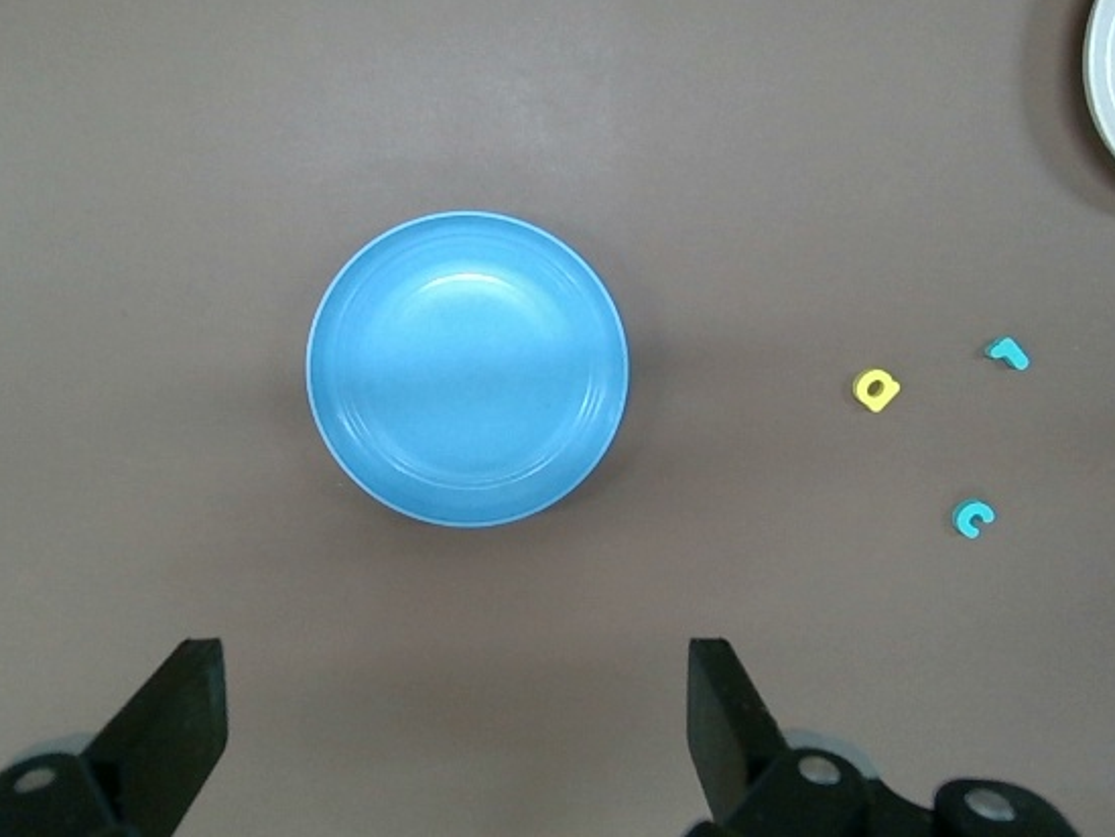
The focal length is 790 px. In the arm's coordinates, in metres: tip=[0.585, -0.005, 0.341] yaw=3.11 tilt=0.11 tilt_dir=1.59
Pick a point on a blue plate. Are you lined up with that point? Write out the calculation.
Blue plate: pixel (468, 348)
Where the gripper would land: (488, 352)
Gap right in the picture ≈ -0.013 m
Gap up in the picture ≈ 0.004 m
Picture right, in the arm's axes = (cos(yaw), sin(yaw)) = (cos(3.11), sin(3.11)) = (-1.000, 0.032)
Picture up, in the arm's axes = (-sin(yaw), cos(yaw)) = (-0.032, -1.000)
Move = gap right × picture right + gap up × picture up = -0.013 × (-1.000, 0.032) + 0.004 × (-0.032, -1.000) = (0.013, -0.004) m
New position = tip + move = (0.585, -0.005) + (0.013, -0.004) = (0.598, -0.009) m
Distance to move = √(0.013² + (-0.004)²) = 0.014 m
Lined up (within 0.02 m)? 0.014 < 0.02, so yes
